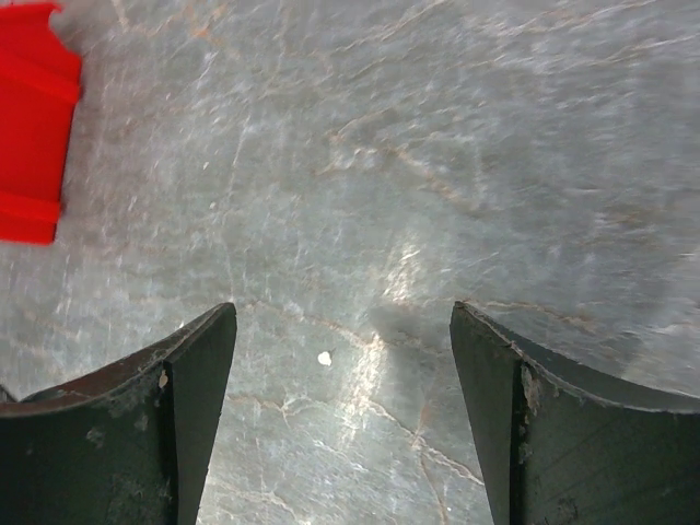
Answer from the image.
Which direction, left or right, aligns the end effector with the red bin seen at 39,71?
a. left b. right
a
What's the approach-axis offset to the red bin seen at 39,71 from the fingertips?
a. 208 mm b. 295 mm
a
